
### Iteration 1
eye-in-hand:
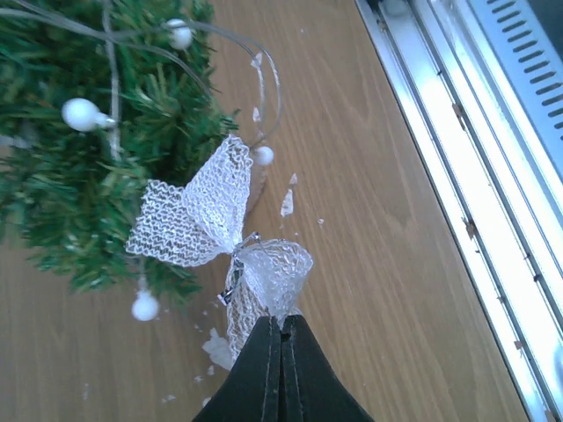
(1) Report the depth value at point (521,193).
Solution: ~11.2 inches.
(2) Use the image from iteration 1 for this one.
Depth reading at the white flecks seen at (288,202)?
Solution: ~14.0 inches.
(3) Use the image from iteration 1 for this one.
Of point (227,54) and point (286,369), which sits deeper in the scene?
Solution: Point (227,54).

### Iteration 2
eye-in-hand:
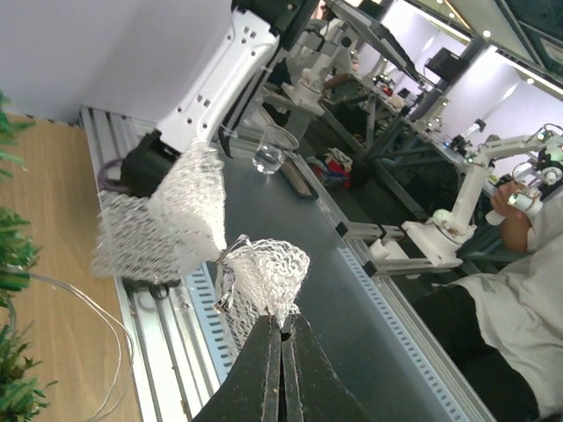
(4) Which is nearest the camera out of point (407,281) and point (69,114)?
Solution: Point (69,114).
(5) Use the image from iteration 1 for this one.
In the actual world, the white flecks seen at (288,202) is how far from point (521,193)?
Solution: ~8.1 inches.
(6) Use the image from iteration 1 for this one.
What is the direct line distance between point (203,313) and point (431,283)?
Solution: ~9.0 inches.
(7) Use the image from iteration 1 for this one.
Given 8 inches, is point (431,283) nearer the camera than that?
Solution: No.
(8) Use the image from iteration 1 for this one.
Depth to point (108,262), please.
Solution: ~7.7 inches.
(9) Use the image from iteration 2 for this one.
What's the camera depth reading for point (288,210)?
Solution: ~30.0 inches.
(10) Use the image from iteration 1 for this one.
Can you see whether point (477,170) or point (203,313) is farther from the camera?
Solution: Point (203,313).
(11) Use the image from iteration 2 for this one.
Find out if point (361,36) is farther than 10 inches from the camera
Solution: Yes.
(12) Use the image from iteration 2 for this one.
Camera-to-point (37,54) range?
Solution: ~21.3 inches.
